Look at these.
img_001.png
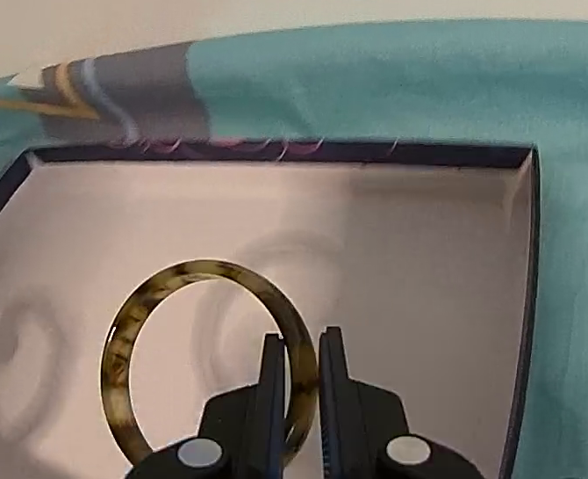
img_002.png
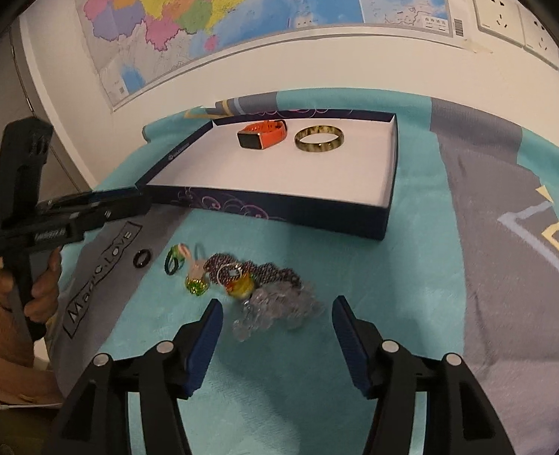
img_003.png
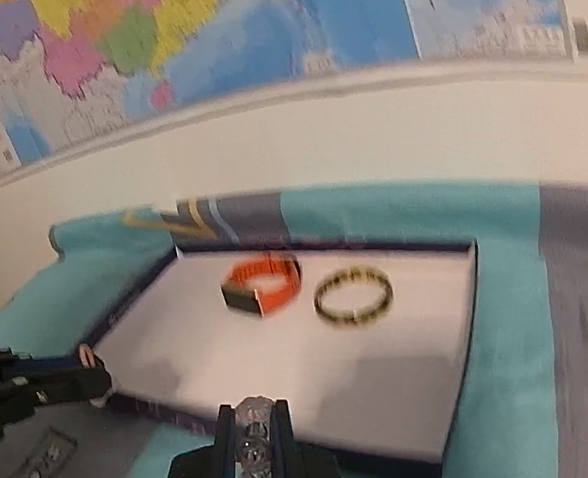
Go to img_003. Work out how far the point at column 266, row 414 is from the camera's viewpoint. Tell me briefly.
I'd estimate 4.5 in.
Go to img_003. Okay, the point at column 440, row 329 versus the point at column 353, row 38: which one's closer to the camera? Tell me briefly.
The point at column 440, row 329.
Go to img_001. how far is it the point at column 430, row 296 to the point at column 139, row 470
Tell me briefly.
roughly 5.7 in
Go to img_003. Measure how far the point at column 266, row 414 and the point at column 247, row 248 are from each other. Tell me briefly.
Roughly 11.6 in.
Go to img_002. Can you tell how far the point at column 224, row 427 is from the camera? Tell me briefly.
Depth: 3.5 in.
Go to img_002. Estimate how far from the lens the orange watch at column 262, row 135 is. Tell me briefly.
Estimated at 10.8 in.
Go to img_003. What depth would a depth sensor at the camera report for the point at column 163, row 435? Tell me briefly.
Maybe 10.1 in.
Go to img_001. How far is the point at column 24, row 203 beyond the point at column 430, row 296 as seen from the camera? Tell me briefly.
The point at column 24, row 203 is farther by 4.2 in.
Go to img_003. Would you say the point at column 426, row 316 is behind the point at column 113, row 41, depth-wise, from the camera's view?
no
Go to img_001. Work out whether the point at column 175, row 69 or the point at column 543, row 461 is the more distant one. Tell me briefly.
the point at column 175, row 69
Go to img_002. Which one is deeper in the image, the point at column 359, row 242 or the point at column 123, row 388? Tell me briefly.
The point at column 359, row 242 lies farther out.
